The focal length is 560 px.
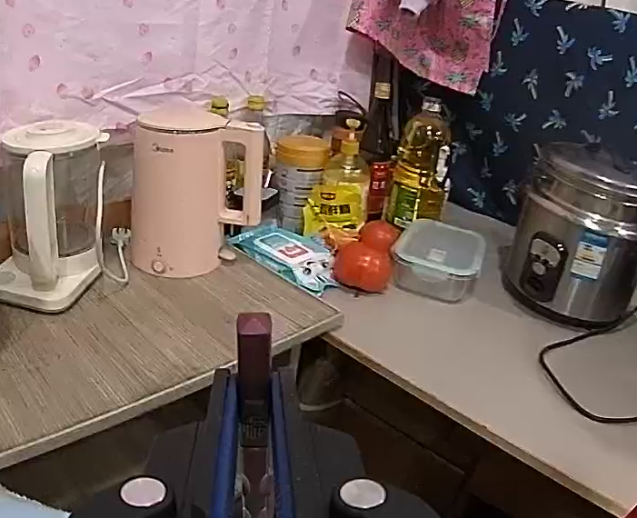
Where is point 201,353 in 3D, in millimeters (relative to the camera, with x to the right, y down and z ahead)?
(-141, 117, 666)

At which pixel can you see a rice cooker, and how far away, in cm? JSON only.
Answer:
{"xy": [585, 231], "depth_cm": 79.8}

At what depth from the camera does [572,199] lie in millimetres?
814

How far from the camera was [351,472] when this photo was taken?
0.09 metres

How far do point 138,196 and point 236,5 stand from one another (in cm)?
40.4

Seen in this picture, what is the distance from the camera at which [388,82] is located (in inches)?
43.38

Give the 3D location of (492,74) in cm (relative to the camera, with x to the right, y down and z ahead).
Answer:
(39.0, -39.8, 114.7)

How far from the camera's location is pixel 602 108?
0.99 metres

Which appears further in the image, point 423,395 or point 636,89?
point 636,89

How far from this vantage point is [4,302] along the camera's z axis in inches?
26.82

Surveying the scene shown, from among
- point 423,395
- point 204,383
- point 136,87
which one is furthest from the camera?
point 136,87

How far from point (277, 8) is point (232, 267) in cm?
52.4

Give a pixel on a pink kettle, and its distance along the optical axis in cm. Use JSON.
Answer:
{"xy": [181, 204], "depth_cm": 78.0}

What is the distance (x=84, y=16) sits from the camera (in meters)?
0.71

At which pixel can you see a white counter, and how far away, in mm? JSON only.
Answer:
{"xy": [481, 358], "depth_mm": 778}

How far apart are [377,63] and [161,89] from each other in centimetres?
51.5

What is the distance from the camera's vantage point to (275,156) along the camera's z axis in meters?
1.03

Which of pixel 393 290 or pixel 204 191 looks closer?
pixel 204 191

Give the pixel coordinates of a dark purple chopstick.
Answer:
(255, 367)

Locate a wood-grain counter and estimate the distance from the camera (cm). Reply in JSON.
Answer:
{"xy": [35, 376], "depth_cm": 56.8}

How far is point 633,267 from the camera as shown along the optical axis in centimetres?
82.6

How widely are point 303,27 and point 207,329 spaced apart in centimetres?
69.3
